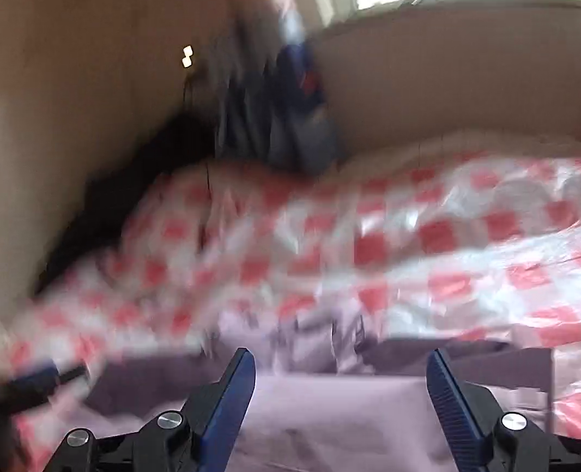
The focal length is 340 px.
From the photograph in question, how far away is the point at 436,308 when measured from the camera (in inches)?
12.39

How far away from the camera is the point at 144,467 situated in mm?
56

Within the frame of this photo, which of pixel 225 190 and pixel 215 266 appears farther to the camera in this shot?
pixel 225 190

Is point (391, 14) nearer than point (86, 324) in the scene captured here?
No

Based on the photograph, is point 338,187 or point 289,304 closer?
point 289,304

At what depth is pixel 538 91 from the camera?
1.901 feet

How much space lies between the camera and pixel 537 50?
1.772 ft

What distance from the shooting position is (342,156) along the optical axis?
2.690 ft

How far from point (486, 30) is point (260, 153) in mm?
649

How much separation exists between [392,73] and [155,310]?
0.72 m

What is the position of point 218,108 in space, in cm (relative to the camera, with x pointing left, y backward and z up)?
(19.6, -82.6, 33.7)

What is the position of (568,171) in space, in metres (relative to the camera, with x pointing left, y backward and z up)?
(-0.441, -0.397, 0.120)

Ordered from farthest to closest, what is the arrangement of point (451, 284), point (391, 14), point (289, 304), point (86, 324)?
point (391, 14) > point (86, 324) > point (289, 304) > point (451, 284)

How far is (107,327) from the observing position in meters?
0.53

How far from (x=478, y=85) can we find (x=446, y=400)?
31.06 inches

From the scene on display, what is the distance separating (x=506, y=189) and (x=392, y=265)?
8.72 inches

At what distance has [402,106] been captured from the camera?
2.395 feet

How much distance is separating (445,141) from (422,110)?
0.392 feet

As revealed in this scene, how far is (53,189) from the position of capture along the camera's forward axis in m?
0.78

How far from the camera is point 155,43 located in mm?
964

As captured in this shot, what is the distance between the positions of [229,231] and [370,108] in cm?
45.0

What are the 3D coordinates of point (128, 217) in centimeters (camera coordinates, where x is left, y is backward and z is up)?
(38.8, -73.3, 5.2)

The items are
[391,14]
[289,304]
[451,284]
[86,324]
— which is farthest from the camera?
[391,14]
